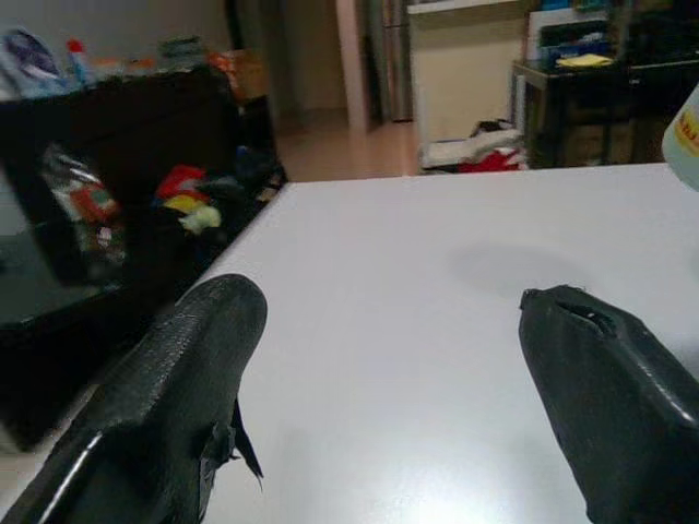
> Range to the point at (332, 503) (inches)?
approximately 9.6 inches
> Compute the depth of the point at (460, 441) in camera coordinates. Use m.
approximately 0.269 meters
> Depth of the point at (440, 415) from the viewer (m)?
approximately 0.288 meters
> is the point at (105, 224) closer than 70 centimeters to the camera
no
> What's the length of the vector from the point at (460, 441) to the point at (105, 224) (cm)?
approximately 132.0 centimeters
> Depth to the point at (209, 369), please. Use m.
approximately 0.073 meters
